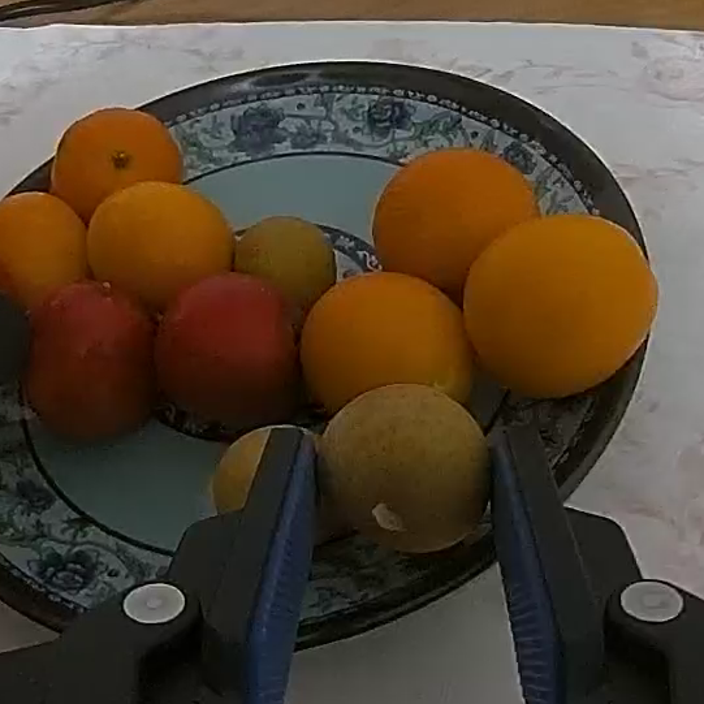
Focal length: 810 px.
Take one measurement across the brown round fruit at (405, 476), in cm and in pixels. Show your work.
Real span ≈ 2.6 cm
Edges: (405, 384), (405, 551)
Span in the image = 551 - 384 = 167 px
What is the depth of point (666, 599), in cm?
7.8
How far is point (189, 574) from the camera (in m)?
0.085
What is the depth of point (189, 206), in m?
0.177
